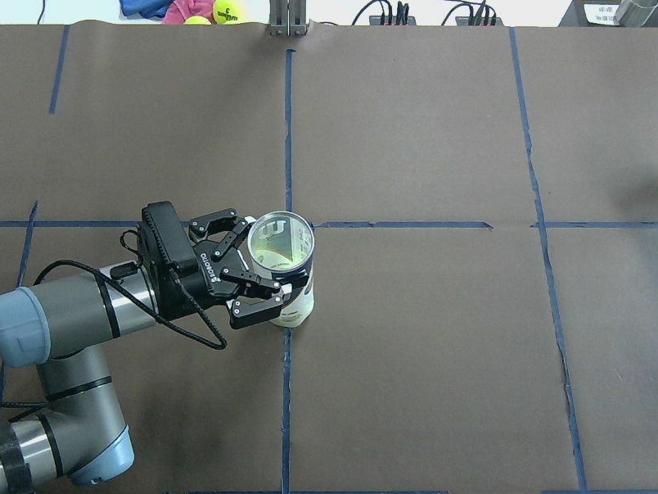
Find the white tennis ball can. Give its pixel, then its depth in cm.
(282, 244), 74.0 cm
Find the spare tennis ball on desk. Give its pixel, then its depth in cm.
(226, 11), 112.1 cm
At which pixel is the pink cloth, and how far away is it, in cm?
(180, 10), 116.0 cm
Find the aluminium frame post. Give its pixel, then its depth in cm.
(287, 16), 99.0 cm
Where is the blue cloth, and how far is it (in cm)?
(153, 8), 117.2 cm
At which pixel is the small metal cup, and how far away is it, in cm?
(629, 11), 107.5 cm
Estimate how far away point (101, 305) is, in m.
0.57
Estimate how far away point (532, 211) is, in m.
0.91
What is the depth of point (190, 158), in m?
0.94
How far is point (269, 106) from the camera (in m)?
0.98
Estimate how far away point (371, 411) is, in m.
0.80
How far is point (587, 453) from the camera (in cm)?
77.9
